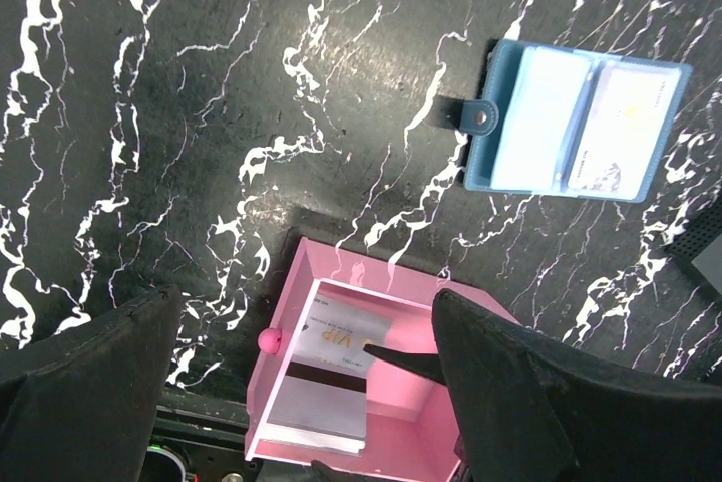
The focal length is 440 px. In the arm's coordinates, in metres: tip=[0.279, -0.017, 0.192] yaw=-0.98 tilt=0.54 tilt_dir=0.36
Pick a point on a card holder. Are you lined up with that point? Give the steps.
Card holder: at (568, 121)
Where the gripper would land: (274, 186)
Offset right in the image ≈ 0.210 m
Offset up in the image ≈ 0.046 m
Image right, in the arm's axes = (cos(yaw), sin(yaw)) = (cos(-0.98), sin(-0.98)) = (0.557, -0.830)
Image up, in the arm's axes = (-sin(yaw), cos(yaw)) = (0.830, 0.557)
Move = offset right × image right + offset up × image up = 0.210 × (0.557, -0.830) + 0.046 × (0.830, 0.557) = (0.155, -0.149) m
New position = tip + move = (0.279, -0.017) + (0.155, -0.149) = (0.434, -0.166) m
Distance to move = √(0.155² + (-0.149)²) = 0.215 m
Lined up (within 0.02 m)? 0.215 ≥ 0.02, so no
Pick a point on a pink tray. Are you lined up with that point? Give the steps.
Pink tray: at (411, 426)
Where the gripper would land: (274, 186)
Offset right in the image ≈ 0.119 m
Offset up in the image ≈ -0.223 m
Image right, in the arm's axes = (cos(yaw), sin(yaw)) = (cos(-0.98), sin(-0.98)) = (0.557, -0.830)
Image up, in the arm's axes = (-sin(yaw), cos(yaw)) = (0.830, 0.557)
Move = offset right × image right + offset up × image up = 0.119 × (0.557, -0.830) + (-0.223) × (0.830, 0.557) = (-0.119, -0.223) m
New position = tip + move = (0.279, -0.017) + (-0.119, -0.223) = (0.160, -0.240) m
Distance to move = √((-0.119)² + (-0.223)²) = 0.253 m
Lined up (within 0.02 m)? 0.253 ≥ 0.02, so no
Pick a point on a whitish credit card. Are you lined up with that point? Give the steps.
Whitish credit card: at (633, 94)
Where the gripper would land: (274, 186)
Offset right in the image ≈ 0.256 m
Offset up in the image ≈ 0.064 m
Image right, in the arm's axes = (cos(yaw), sin(yaw)) = (cos(-0.98), sin(-0.98)) = (0.557, -0.830)
Image up, in the arm's axes = (-sin(yaw), cos(yaw)) = (0.830, 0.557)
Move = offset right × image right + offset up × image up = 0.256 × (0.557, -0.830) + 0.064 × (0.830, 0.557) = (0.196, -0.177) m
New position = tip + move = (0.279, -0.017) + (0.196, -0.177) = (0.475, -0.194) m
Distance to move = √(0.196² + (-0.177)²) = 0.264 m
Lined up (within 0.02 m)? 0.264 ≥ 0.02, so no
